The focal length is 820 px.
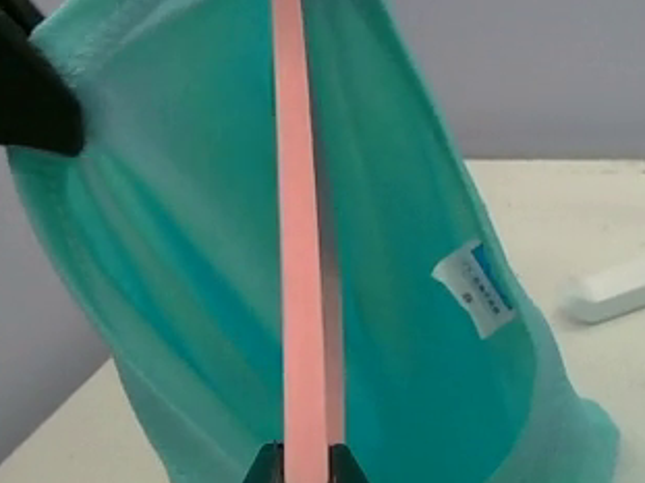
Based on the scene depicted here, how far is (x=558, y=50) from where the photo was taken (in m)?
0.776

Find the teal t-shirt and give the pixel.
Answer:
(415,341)

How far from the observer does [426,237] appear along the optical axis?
22.8 centimetres

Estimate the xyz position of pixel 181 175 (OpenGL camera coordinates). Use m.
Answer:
(-0.033, 0.015, -0.194)

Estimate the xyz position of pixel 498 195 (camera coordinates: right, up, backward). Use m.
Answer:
(0.166, 0.041, -0.781)

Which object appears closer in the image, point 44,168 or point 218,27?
point 44,168

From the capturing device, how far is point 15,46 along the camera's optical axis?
15.8 cm

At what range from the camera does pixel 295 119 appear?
0.168 m

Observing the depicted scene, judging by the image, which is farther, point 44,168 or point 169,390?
point 169,390

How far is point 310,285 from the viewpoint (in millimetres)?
143

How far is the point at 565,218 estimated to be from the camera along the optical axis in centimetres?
70.7

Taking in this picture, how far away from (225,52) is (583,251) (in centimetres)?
51.7

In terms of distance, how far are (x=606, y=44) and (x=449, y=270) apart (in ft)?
1.909

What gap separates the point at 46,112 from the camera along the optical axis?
16.4cm

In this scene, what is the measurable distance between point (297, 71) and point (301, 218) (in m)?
0.040

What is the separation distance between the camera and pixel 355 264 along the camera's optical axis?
0.225 meters

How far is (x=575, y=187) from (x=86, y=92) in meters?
0.632

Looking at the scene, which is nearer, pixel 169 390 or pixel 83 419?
pixel 169 390
